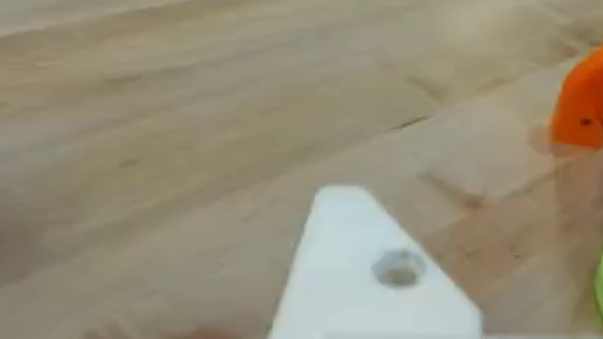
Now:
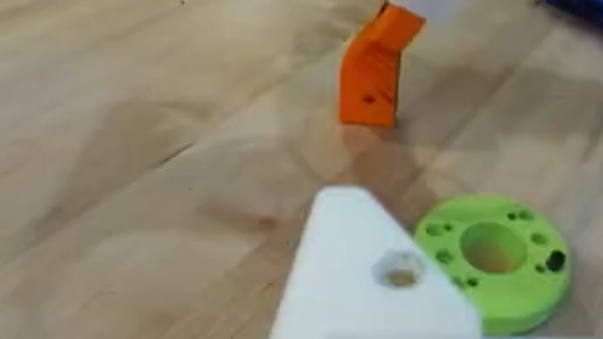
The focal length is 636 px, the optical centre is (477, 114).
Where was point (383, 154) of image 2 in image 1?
[586, 169]
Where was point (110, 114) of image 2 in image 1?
[367, 78]
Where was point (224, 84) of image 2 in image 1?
[460, 73]
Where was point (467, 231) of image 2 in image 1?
out of view
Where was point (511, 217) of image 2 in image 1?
out of view
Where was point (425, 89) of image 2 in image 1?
out of view
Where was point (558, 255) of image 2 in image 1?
out of view
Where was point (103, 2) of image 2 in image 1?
out of view
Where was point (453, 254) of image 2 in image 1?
out of view
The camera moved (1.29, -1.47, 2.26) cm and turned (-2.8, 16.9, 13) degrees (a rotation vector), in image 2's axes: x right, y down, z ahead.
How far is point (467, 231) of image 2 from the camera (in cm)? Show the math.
In image 1: out of view, so can't triangulate
Depth by eye ~ 37.0 cm
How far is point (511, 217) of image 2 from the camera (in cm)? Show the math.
In image 1: out of view, so can't triangulate
Depth by eye ~ 38.5 cm
